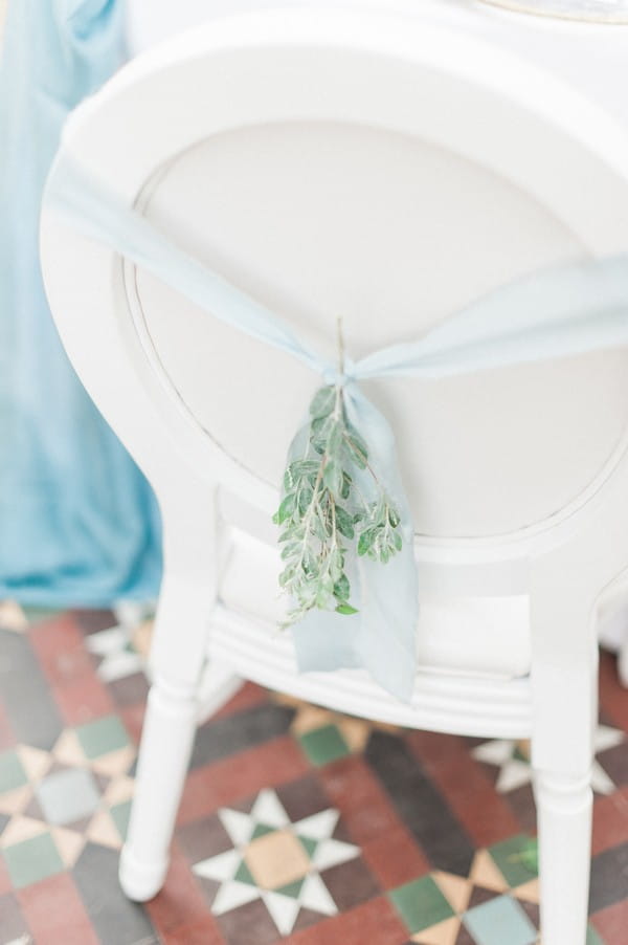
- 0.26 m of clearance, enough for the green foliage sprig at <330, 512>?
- Yes
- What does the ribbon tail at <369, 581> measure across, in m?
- 0.140 m
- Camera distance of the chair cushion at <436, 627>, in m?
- 2.032 m
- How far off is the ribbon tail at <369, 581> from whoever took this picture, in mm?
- 1948 mm
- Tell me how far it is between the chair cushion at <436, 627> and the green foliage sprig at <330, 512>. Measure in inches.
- 9.9 in
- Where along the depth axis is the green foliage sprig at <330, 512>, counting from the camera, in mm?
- 1855 mm
